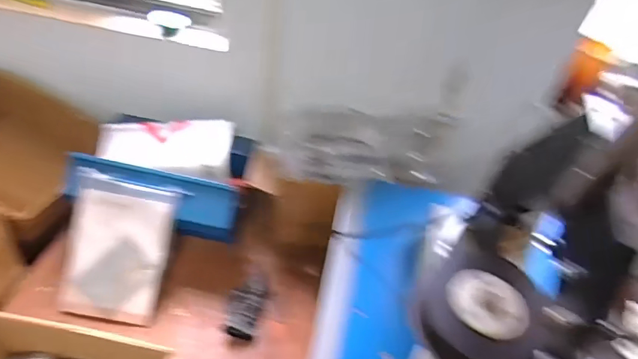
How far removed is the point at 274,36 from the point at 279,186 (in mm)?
316

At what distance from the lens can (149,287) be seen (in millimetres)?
852

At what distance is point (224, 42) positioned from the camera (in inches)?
36.69

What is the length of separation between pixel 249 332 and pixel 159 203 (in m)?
0.32

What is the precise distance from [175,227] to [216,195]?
10.5cm

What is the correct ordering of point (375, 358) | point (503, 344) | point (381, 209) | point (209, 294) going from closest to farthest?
1. point (503, 344)
2. point (375, 358)
3. point (381, 209)
4. point (209, 294)

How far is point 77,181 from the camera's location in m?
0.86

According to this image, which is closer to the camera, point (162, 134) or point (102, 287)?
point (102, 287)

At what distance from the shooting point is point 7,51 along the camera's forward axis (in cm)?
122.0

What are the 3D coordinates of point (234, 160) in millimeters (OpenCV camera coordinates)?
(-196, -43, 1008)

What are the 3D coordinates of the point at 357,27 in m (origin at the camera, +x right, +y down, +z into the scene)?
(0.073, -0.297, 0.904)

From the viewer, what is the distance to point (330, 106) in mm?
974

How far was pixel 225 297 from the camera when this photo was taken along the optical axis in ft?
2.97

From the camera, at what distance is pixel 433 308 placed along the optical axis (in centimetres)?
48.0

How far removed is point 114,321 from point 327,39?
71.1 centimetres

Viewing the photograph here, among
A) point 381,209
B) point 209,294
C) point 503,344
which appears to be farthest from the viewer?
point 209,294

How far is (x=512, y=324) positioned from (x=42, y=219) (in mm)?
901

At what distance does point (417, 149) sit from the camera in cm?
91.2

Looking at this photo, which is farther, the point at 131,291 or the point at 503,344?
the point at 131,291

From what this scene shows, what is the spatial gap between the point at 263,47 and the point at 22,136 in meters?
0.66

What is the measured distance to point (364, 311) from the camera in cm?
68.7

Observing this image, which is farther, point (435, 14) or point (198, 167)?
point (198, 167)

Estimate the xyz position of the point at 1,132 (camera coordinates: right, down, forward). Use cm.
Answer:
(-77.8, -11.6, 105.1)
